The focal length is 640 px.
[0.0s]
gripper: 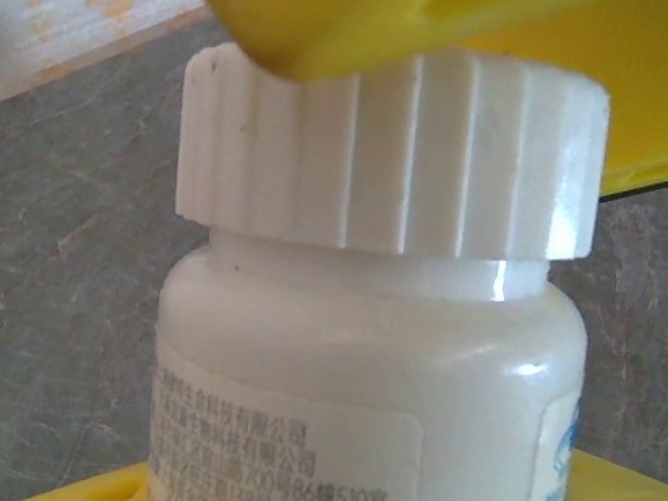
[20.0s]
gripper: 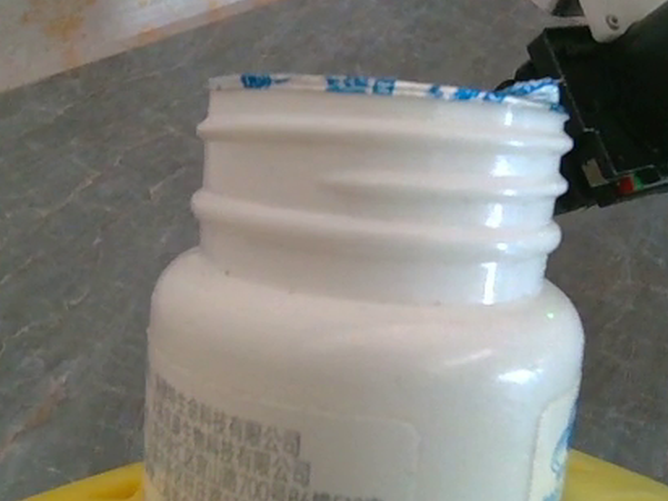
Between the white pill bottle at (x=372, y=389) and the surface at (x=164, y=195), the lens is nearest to the white pill bottle at (x=372, y=389).
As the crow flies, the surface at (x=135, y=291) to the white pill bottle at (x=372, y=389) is 321 millimetres.
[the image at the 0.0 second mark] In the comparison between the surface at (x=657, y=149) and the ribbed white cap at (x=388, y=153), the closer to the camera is the ribbed white cap at (x=388, y=153).
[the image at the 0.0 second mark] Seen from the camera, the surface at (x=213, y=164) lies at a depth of 62 millimetres.
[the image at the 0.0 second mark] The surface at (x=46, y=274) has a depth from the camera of 365 millimetres.
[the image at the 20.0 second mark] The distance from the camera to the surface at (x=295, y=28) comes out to 564 millimetres.
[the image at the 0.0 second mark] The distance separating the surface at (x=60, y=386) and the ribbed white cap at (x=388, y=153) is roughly 310 millimetres.
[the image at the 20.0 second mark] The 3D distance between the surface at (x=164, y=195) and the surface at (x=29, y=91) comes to 150 millimetres.
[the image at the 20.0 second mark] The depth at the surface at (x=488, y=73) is 550 millimetres.
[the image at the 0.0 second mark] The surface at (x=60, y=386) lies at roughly 318 millimetres from the camera.
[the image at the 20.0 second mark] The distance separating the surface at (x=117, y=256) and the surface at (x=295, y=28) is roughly 296 millimetres.
